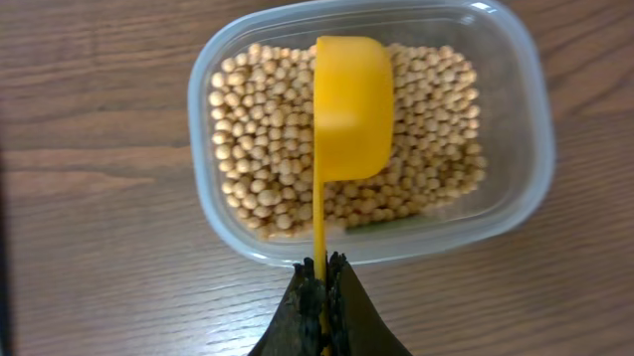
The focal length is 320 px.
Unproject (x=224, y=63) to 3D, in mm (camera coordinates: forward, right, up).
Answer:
(145, -42, 52)

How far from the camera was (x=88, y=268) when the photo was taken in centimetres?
20.7

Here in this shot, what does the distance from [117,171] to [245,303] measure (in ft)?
0.40

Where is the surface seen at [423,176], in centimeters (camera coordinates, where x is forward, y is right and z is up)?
(17.8, 5.9, 0.1)

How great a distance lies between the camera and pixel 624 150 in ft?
0.73

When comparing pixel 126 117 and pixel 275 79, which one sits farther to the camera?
pixel 126 117

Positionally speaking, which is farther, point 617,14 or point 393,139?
point 617,14

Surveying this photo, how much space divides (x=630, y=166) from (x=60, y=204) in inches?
15.16

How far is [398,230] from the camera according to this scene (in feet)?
0.49

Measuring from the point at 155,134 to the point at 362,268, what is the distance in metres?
0.16

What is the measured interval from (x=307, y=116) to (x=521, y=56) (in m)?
0.10

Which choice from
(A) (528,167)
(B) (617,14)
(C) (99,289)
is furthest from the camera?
(B) (617,14)

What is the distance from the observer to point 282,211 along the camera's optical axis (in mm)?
152

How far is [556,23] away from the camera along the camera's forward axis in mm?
227

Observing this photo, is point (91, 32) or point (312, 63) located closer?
point (312, 63)

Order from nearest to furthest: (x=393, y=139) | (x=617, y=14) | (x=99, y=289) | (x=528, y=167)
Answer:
(x=528, y=167)
(x=393, y=139)
(x=99, y=289)
(x=617, y=14)

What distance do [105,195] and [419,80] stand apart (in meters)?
0.21

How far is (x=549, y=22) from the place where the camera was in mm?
227

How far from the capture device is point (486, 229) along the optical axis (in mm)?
146

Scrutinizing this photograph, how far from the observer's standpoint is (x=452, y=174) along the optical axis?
18.4 centimetres

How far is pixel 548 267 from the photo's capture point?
8.50 inches

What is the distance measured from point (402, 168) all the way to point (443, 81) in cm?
5.3

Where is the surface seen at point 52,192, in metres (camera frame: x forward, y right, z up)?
(0.209, -0.174, -0.009)
